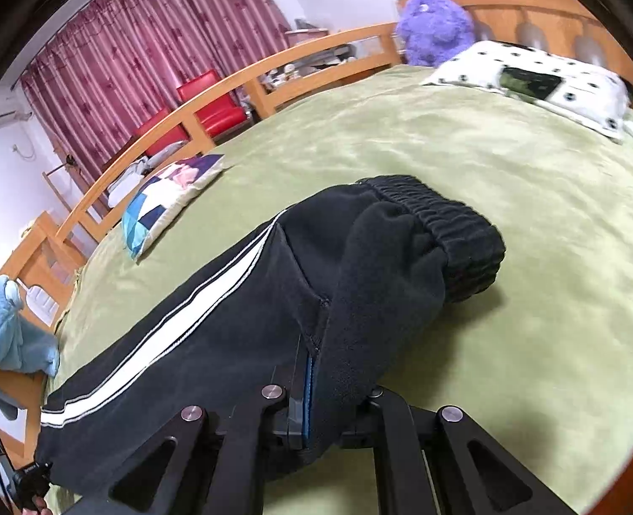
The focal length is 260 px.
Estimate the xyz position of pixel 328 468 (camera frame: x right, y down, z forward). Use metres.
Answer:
(0.008, 0.144, 0.135)

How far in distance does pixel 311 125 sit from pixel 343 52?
1.548 meters

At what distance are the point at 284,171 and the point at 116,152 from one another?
7.272 ft

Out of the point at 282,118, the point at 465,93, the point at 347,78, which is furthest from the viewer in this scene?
the point at 347,78

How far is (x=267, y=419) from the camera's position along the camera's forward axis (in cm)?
6.8

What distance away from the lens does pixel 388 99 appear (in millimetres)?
631

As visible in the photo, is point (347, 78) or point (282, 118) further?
point (347, 78)

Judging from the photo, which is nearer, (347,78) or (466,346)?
(466,346)

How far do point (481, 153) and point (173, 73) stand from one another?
2355 millimetres

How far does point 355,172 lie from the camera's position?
1.265 ft

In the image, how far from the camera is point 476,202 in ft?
0.798

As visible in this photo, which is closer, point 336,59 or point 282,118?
point 282,118

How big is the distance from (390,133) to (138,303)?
0.580m

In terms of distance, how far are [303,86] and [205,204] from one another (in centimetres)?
70.7

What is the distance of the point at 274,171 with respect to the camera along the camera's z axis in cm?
52.4

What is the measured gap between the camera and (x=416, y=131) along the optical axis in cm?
41.7

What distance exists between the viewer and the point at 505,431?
0.340ft

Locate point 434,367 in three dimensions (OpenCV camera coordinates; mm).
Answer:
(84, 76, 158)

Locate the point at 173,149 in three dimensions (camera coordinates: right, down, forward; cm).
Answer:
(-101.0, -77.9, 153.6)

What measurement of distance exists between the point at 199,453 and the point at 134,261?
678 millimetres

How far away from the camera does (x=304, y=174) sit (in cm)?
45.0

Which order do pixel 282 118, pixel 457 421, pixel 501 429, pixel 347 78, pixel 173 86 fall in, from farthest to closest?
pixel 173 86 → pixel 347 78 → pixel 282 118 → pixel 501 429 → pixel 457 421

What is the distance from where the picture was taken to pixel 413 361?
0.552 ft
